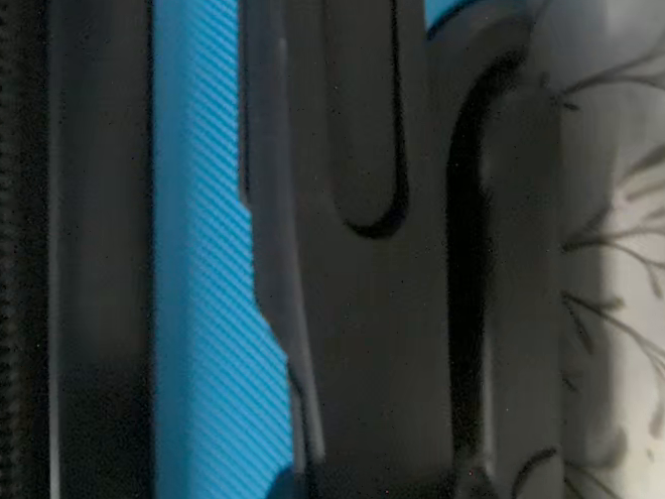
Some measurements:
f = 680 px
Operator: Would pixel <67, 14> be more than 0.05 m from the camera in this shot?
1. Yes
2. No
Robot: 1
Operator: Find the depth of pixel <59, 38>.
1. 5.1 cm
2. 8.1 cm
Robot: 2
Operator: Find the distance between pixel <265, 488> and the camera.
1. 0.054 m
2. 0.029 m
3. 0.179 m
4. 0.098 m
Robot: 4
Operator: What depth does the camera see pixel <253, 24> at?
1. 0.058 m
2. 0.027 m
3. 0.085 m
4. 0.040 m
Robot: 3
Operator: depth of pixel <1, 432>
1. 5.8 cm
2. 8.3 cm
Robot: 2
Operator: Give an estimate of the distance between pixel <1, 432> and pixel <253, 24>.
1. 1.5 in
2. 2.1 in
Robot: 2
